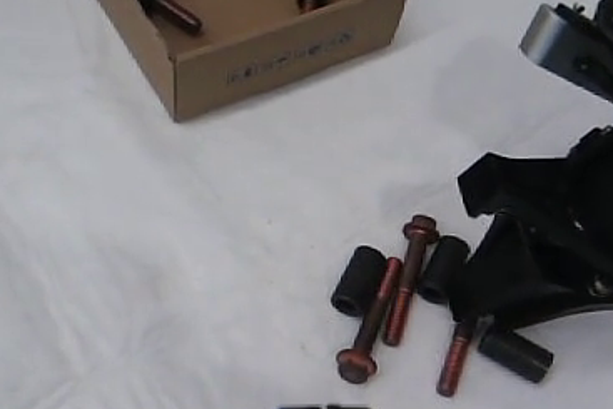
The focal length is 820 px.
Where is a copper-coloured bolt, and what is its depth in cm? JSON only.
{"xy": [453, 368], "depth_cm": 40.9}
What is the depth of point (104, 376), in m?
0.39
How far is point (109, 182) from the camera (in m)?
0.44
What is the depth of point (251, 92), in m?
0.47
